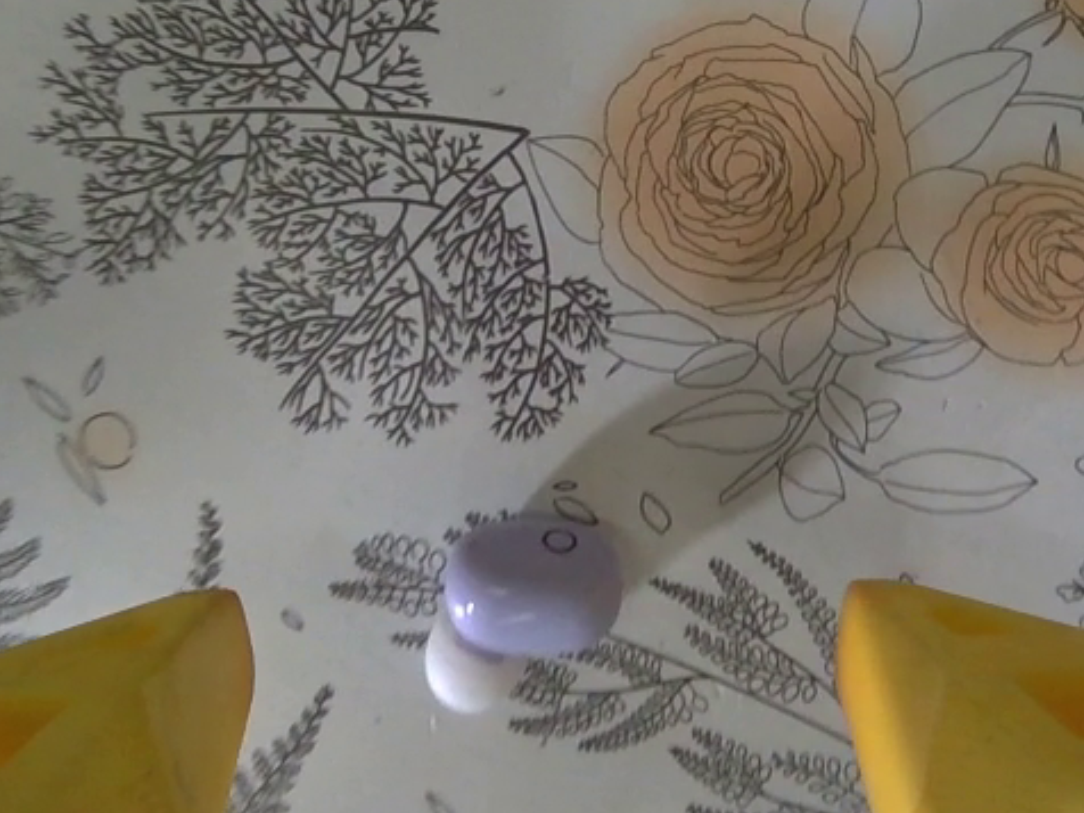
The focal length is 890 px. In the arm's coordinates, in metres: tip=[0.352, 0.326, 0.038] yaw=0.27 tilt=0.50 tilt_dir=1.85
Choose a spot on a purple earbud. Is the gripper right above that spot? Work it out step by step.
Purple earbud: pixel (529, 588)
Spot straight below the gripper: (545, 608)
Error right in the image ≈ -0.001 m
Error up in the image ≈ 0.002 m
Image right, in the arm's axes = (cos(yaw), sin(yaw)) = (cos(0.27), sin(0.27)) = (0.964, 0.267)
Image up, in the arm's axes = (-sin(yaw), cos(yaw)) = (-0.267, 0.964)
Move = error right · image right + error up · image up = -0.001 · (0.964, 0.267) + 0.002 · (-0.267, 0.964) = (-0.001, 0.002) m
Target = tip + move = (0.352, 0.326) + (-0.001, 0.002) = (0.351, 0.328) m
Length of the move = √((-0.001)² + 0.002²) = 0.002 m
Lined up (within 0.02 m)? 0.002 < 0.02, so yes
